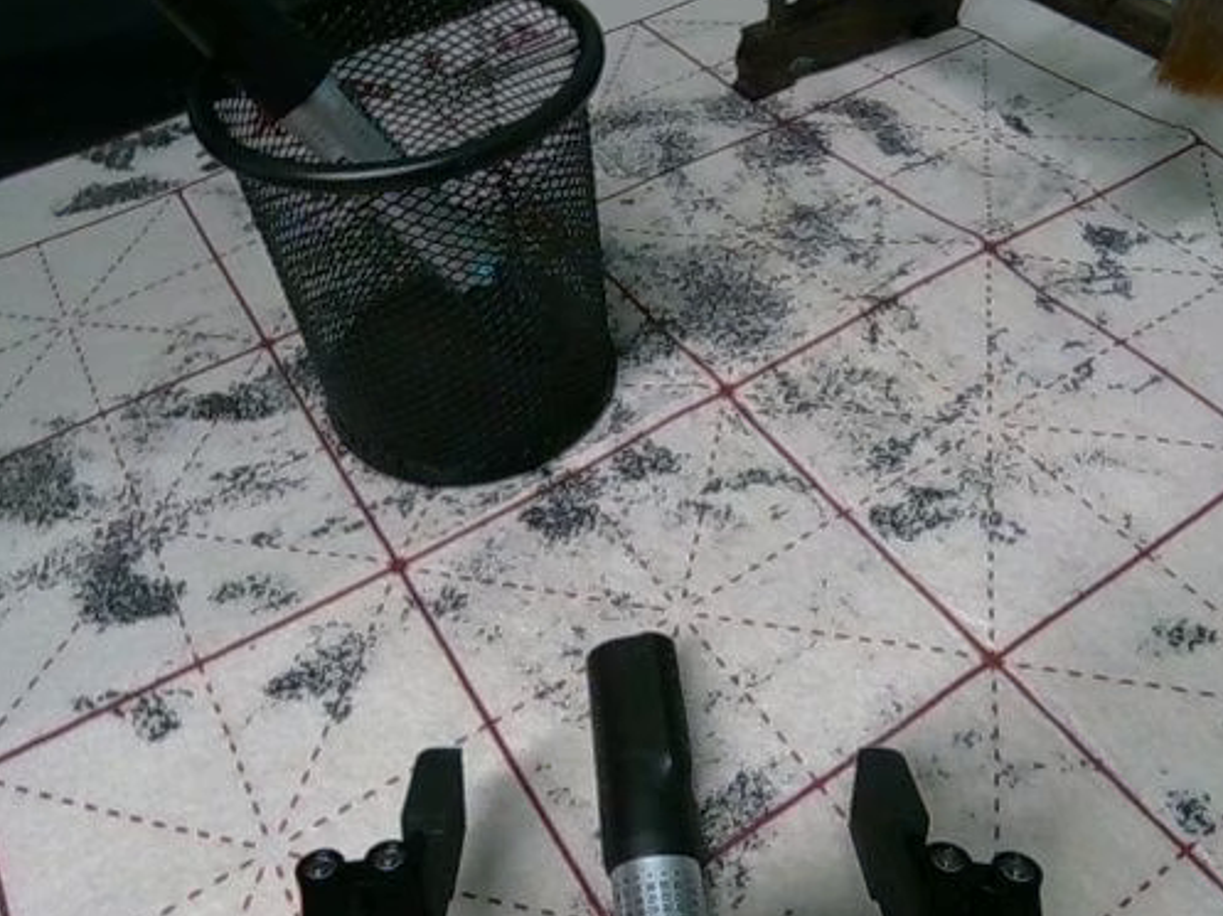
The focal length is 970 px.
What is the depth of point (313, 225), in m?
0.20
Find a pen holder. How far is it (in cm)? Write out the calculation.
Pixel: (436, 264)
Endpoints: (286, 297), (589, 154)
Apparent size = √((589 − 286)² + (297 − 154)²) = 335 px
True size ≈ 7.6 cm
Distance = focal length × true size ÷ apparent size = 970 × 7.6 ÷ 335 = 22.0 cm
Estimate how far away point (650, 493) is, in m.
0.25
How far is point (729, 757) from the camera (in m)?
0.20
